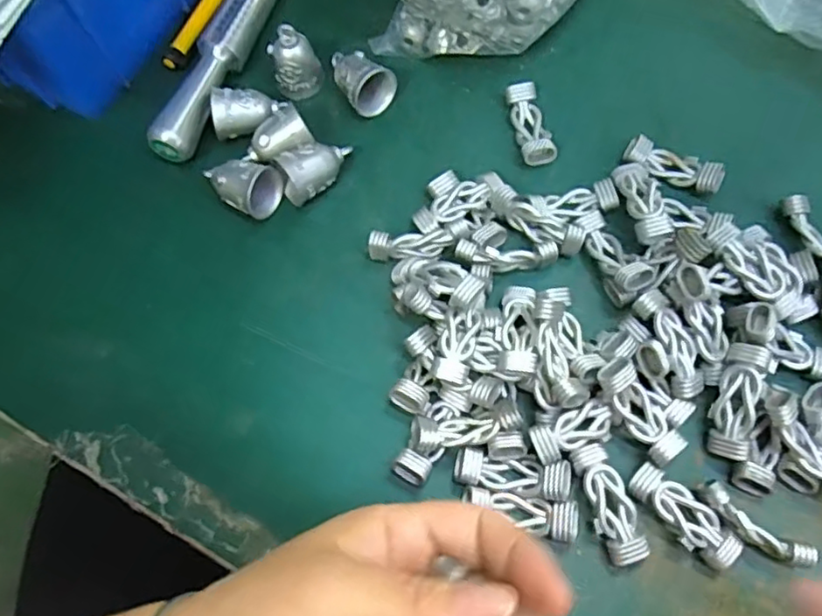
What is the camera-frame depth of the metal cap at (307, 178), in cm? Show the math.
Edges: (284, 174), (352, 150)
Real span across the line of sight ≈ 3.5 cm
Span in the image = √((352 − 284)² + (174 − 150)²) = 72 px
Focal length ≈ 630 px
Distance = focal length × real span ÷ span in the image = 630 × 3.5 ÷ 72 = 30.6 cm
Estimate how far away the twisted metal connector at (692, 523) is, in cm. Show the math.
Edges: (635, 472), (734, 563)
Real span across the line of sight ≈ 5.3 cm
Span in the image = √((734 − 635)² + (563 − 472)²) = 134 px
Distance = focal length × real span ÷ span in the image = 630 × 5.3 ÷ 134 = 24.9 cm
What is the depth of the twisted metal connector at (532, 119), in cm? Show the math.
Edges: (514, 83), (543, 165)
Real span across the line of sight ≈ 4.3 cm
Span in the image = √((543 − 514)² + (165 − 83)²) = 87 px
Distance = focal length × real span ÷ span in the image = 630 × 4.3 ÷ 87 = 31.1 cm
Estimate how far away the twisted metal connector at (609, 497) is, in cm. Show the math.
Edges: (589, 443), (631, 565)
Real span across the line of sight ≈ 5.1 cm
Span in the image = √((631 − 589)² + (565 − 443)²) = 129 px
Distance = focal length × real span ÷ span in the image = 630 × 5.1 ÷ 129 = 24.9 cm
